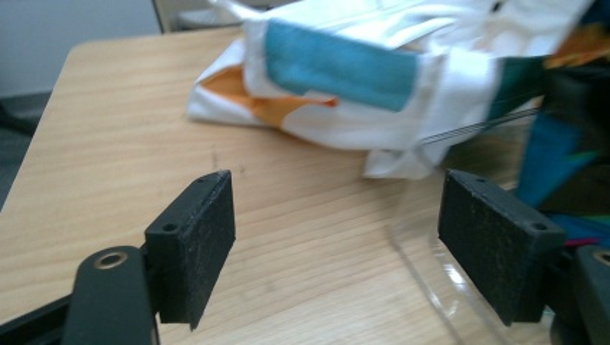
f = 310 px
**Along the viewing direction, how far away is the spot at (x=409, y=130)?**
~189 mm

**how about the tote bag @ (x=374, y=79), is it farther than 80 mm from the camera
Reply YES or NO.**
YES

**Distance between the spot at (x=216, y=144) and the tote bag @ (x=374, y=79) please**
~154 mm

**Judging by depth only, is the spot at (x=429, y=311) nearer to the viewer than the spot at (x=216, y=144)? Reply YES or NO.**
YES

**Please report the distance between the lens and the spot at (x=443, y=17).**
~349 mm

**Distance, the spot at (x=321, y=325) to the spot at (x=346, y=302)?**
~19 mm

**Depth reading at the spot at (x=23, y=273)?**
~184 mm

